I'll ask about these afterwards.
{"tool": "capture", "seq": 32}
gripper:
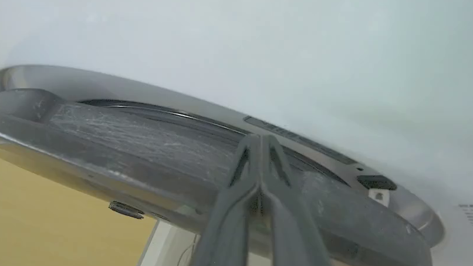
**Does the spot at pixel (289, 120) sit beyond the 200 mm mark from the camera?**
No.

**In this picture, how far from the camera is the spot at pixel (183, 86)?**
That's 133 mm.

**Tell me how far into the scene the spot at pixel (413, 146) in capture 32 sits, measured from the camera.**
119 mm.

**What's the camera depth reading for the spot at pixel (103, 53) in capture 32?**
133 mm or so.

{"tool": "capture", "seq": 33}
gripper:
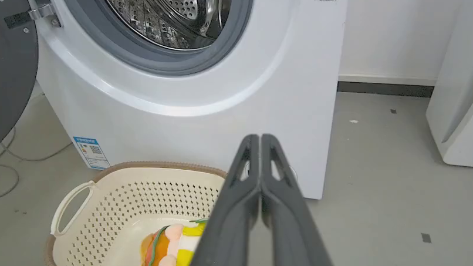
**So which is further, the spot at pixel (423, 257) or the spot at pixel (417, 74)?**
Looks like the spot at pixel (417, 74).

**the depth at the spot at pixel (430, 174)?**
Maybe 687 mm.

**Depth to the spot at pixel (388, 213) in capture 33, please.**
Maybe 620 mm.

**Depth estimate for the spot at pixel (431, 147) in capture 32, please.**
The camera is 115 mm from the spot at pixel (431, 147) in capture 32.

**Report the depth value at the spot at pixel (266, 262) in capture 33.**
554 mm from the camera.

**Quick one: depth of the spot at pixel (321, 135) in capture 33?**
It's about 516 mm away.

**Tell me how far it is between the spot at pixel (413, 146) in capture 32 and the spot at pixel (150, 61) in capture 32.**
Looks like 119 mm.

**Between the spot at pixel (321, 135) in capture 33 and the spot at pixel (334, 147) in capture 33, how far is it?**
Approximately 306 mm.

